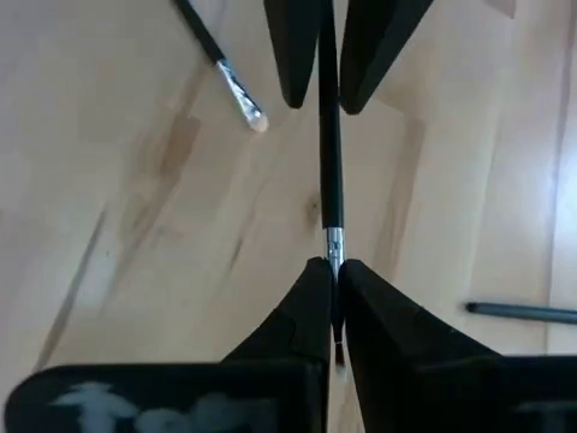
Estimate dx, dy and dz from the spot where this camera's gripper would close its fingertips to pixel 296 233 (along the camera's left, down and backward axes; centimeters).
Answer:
(1.2, -1.0, -7.0)

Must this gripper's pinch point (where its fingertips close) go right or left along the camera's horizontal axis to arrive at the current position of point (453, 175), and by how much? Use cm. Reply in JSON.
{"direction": "right", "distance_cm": 7.4}

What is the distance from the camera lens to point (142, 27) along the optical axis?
0.177 m

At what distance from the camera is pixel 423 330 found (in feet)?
0.217

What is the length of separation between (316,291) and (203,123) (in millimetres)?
118

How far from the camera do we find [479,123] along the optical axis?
0.217 metres

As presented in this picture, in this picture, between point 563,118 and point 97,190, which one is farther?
point 563,118

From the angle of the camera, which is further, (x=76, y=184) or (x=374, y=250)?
(x=374, y=250)

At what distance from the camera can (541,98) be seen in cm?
23.4

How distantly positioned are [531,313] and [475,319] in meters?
0.034

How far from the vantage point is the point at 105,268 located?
0.157m

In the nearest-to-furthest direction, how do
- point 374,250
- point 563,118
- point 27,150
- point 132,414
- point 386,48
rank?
point 132,414 → point 386,48 → point 27,150 → point 374,250 → point 563,118

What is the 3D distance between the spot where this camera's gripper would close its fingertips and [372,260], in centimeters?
8.1

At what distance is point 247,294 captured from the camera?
16.9 cm

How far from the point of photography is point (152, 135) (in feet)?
0.557

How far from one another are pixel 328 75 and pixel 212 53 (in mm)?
83

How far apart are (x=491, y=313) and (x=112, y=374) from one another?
0.202 m

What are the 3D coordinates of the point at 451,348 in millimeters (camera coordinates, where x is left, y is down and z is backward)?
(-26, 21, -60)

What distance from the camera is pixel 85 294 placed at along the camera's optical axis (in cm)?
15.4

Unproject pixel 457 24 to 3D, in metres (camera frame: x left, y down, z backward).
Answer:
(-0.101, -0.114, -0.226)

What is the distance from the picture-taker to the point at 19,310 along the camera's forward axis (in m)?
0.147

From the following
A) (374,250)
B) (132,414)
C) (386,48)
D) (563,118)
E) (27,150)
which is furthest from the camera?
(563,118)

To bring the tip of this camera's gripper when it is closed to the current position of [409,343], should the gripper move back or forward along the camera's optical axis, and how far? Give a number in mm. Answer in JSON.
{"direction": "back", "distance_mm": 46}

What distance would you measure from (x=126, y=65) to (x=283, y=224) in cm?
9.7

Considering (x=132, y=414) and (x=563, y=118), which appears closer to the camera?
(x=132, y=414)

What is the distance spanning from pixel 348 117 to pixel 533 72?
135mm

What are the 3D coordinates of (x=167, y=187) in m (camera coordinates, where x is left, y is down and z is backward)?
(0.051, -0.013, -0.168)
